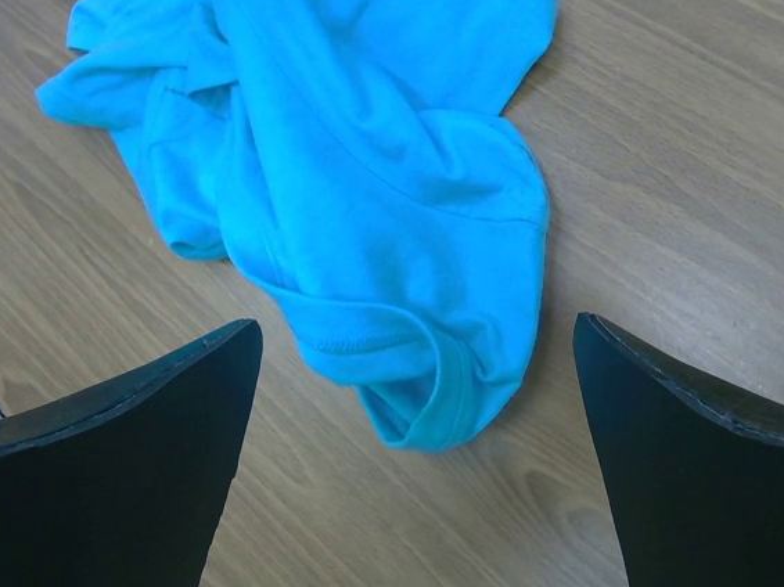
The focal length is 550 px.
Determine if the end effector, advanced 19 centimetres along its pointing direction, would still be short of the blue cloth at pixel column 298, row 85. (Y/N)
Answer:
N
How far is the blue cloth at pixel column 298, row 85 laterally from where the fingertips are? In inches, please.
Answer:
left: 1.9
